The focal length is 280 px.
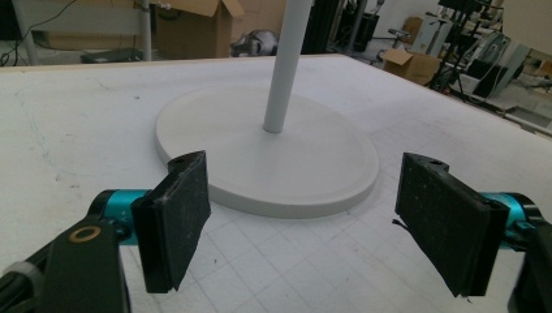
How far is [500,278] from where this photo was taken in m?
0.184

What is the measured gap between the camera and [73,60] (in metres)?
1.881

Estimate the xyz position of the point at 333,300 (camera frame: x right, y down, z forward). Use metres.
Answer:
(0.031, 0.076, 0.146)

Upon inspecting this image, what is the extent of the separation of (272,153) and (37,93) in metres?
0.230

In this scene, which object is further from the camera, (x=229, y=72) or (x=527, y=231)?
(x=229, y=72)

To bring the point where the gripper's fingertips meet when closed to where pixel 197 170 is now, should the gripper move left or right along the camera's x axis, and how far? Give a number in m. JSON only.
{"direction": "left", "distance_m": 0.036}

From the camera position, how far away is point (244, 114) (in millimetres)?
286

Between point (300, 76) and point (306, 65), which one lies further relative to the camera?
point (306, 65)

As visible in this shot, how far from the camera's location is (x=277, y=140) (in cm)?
25.6

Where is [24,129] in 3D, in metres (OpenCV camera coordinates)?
(-0.191, -0.020, 0.213)

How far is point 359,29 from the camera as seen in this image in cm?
363.8

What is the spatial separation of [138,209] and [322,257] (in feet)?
0.424

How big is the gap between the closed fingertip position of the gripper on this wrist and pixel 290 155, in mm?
126

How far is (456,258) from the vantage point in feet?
0.245

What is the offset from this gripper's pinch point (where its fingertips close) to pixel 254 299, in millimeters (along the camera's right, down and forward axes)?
(-21, 64, 26)

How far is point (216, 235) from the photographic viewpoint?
16.6 centimetres

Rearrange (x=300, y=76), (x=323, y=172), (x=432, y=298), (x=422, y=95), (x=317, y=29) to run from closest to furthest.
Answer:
(x=432, y=298) < (x=323, y=172) < (x=300, y=76) < (x=422, y=95) < (x=317, y=29)

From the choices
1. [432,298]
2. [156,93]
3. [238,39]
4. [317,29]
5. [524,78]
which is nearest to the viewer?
[432,298]

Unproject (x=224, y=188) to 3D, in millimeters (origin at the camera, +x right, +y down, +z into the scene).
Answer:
(-33, 22, 186)

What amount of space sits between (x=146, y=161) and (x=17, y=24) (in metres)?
1.879

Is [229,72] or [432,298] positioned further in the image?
[229,72]

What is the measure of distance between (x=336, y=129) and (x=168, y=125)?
0.166 metres

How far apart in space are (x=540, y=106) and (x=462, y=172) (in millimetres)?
4089

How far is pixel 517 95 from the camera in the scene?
333.3cm

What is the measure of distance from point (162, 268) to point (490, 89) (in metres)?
3.858

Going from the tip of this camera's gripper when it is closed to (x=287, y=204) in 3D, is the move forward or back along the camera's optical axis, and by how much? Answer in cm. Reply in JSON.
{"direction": "forward", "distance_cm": 7.4}

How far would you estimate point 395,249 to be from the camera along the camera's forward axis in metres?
0.186
